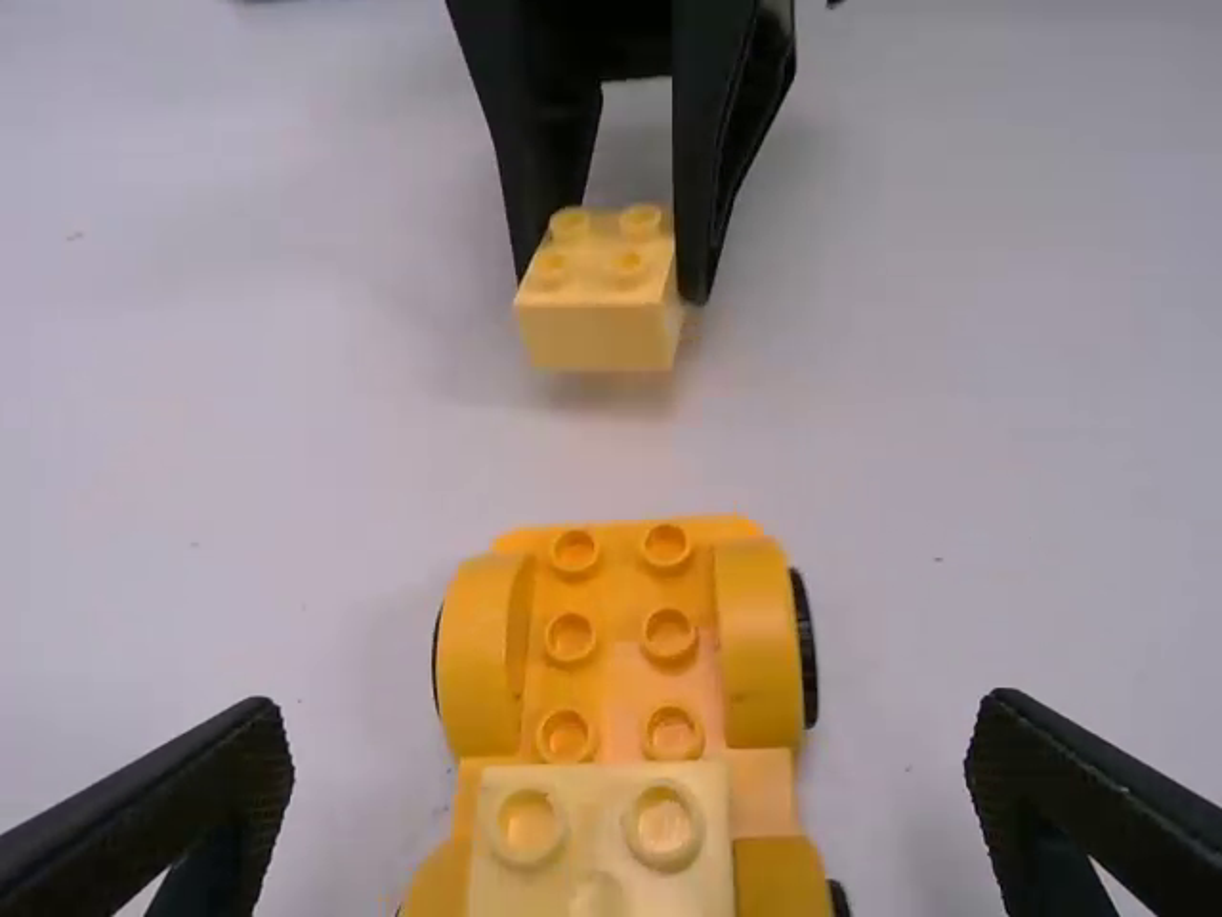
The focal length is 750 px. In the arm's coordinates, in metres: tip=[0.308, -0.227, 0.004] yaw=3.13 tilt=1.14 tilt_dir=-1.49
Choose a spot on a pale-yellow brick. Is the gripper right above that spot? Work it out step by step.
Pale-yellow brick: pixel (598, 858)
Going straight down, the gripper lands at: (637, 746)
Offset right in the picture ≈ -0.005 m
Offset up in the picture ≈ -0.013 m
Picture right, in the arm's axes = (cos(yaw), sin(yaw)) = (cos(3.13), sin(3.13)) = (-1.000, 0.012)
Picture up, in the arm's axes = (-sin(yaw), cos(yaw)) = (-0.012, -1.000)
Move = offset right × picture right + offset up × picture up = -0.005 × (-1.000, 0.012) + (-0.013) × (-0.012, -1.000) = (0.005, 0.013) m
Target = tip + move = (0.308, -0.227) + (0.005, 0.013) = (0.313, -0.214) m
Length of the move = √(0.005² + 0.013²) = 0.014 m
Lined up (within 0.02 m)? 0.014 < 0.02, so yes
